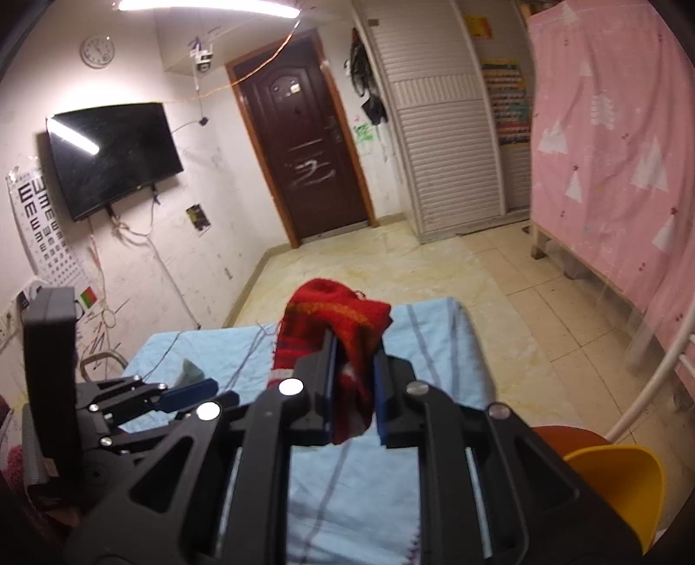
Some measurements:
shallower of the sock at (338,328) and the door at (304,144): The sock.
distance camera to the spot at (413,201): 1.86m.
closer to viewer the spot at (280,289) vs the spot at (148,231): The spot at (148,231).
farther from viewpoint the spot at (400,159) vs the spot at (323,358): The spot at (400,159).
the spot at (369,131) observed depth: 2.14m.
